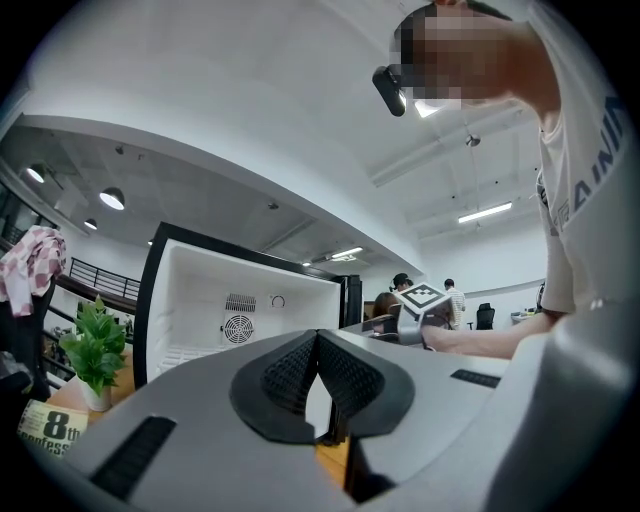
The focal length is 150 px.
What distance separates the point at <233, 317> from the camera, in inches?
14.8 in.

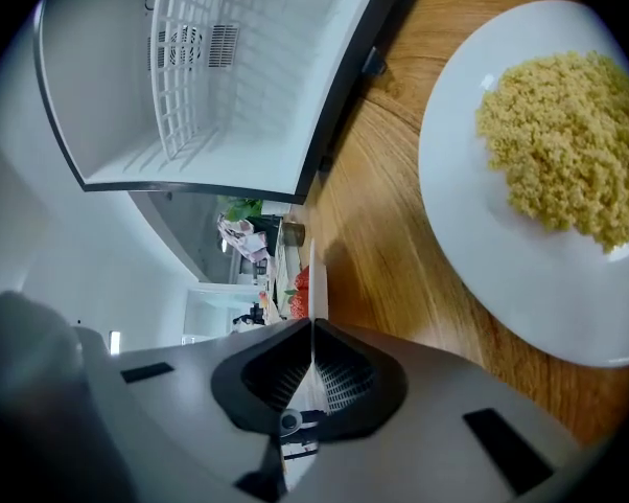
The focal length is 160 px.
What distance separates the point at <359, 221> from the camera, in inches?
6.1 in.

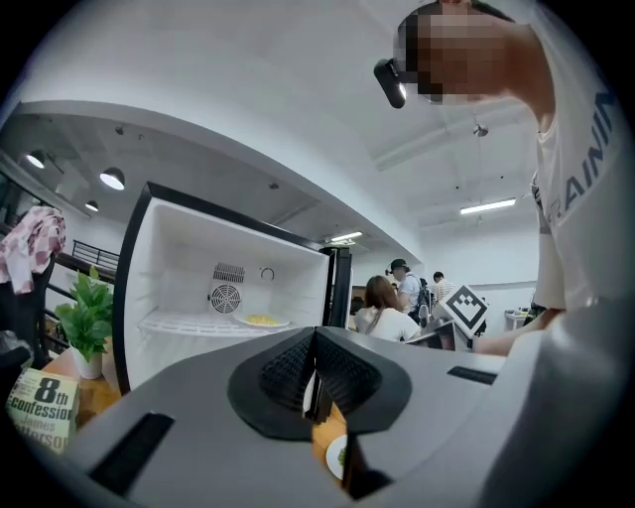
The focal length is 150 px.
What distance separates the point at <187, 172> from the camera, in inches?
84.1 in.

